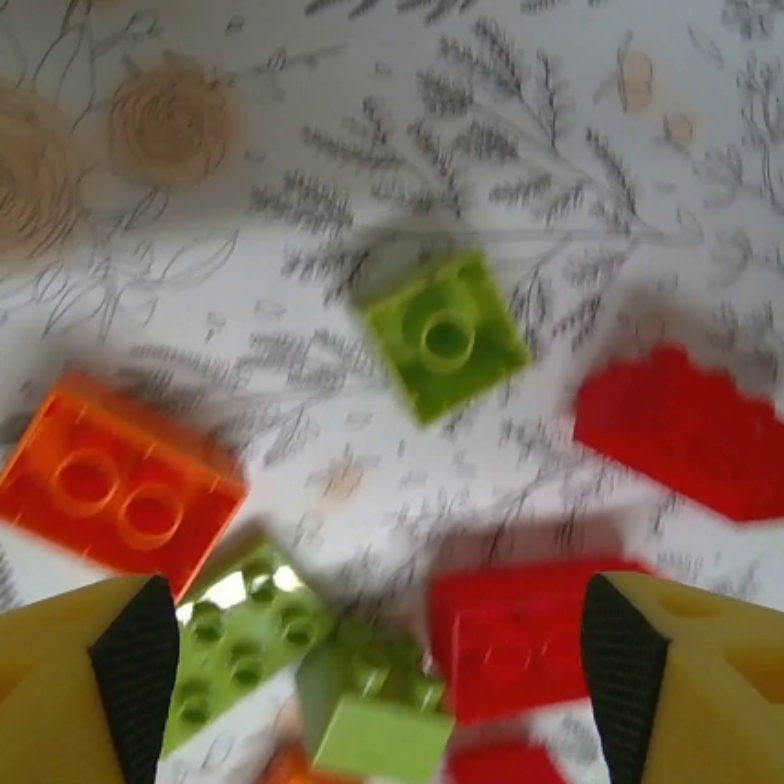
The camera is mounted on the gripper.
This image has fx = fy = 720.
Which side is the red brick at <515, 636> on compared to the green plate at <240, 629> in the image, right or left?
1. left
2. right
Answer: 2
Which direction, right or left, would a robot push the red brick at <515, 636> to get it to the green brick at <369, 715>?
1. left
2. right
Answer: 1
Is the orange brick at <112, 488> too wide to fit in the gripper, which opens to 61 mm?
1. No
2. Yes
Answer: 1
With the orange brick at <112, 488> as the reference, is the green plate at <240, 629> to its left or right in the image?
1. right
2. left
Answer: 1
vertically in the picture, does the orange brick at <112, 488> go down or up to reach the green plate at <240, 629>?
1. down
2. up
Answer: 1
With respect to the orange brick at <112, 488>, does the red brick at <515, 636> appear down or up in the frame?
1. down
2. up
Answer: 1
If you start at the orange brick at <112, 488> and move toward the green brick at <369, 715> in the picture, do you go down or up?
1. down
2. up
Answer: 1
